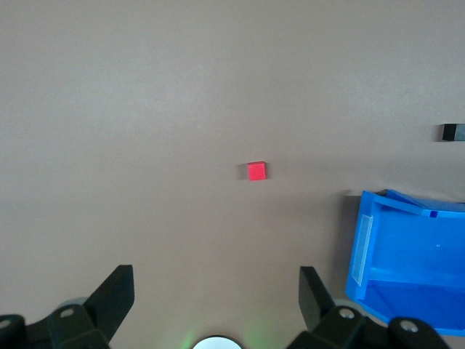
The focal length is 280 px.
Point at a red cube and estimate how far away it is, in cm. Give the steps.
Position in the image: (256, 169)
Edge pixels: (256, 162), (257, 180)
Apparent span = √((257 - 256)² + (180 - 162)²) = 18 px
True span ≈ 3.8 cm
Depth = focal length · true span / apparent span = 280 · 3.8 / 18 = 59.1 cm
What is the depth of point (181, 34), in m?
0.59
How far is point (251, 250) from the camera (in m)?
0.66
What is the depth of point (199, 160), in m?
0.63
